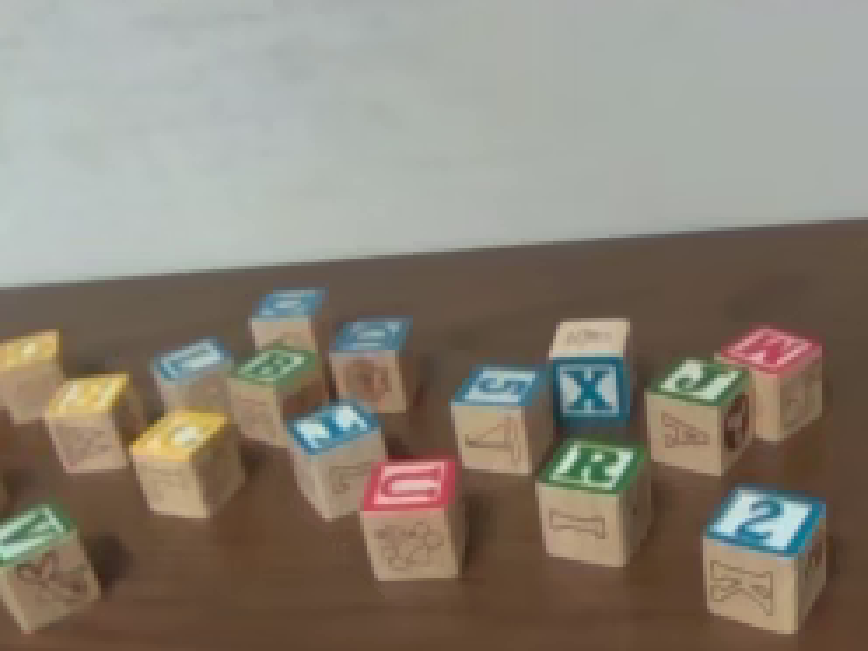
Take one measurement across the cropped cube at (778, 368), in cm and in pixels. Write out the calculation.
Physical size ≈ 4.0 cm
Edge pixels: (760, 331), (806, 425)
Size in pixels = sqrt((806 - 760)^2 + (425 - 331)^2) = 105 px
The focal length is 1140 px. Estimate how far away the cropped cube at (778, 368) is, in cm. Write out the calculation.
Distance from the camera = focal length * physical size / size in pixels = 1140 * 4.0 / 105 = 43.4 cm
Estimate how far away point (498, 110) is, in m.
0.592
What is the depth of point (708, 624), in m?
0.354
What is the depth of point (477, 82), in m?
0.586
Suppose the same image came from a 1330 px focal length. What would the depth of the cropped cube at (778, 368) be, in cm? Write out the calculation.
Distance from the camera = focal length * physical size / size in pixels = 1330 * 4.0 / 105 = 50.7 cm
